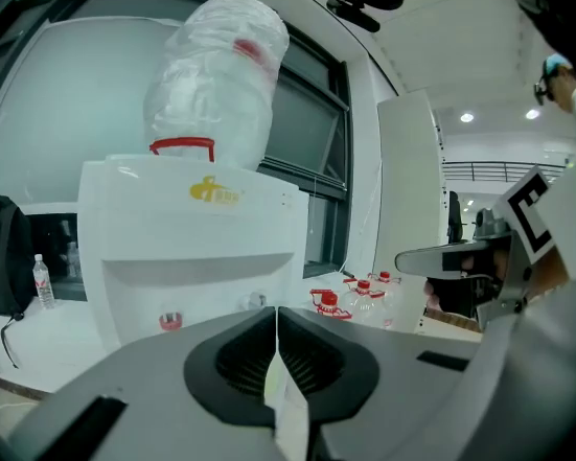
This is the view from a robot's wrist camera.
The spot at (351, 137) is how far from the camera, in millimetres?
Approx. 1266mm.
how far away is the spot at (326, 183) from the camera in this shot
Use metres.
Approx. 1.150m.
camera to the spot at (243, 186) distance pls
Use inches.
Approx. 6.8in.
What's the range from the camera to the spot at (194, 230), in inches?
Approx. 5.6in.
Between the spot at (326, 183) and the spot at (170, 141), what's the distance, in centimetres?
Approx. 111.1cm.
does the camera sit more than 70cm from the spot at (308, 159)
Yes.
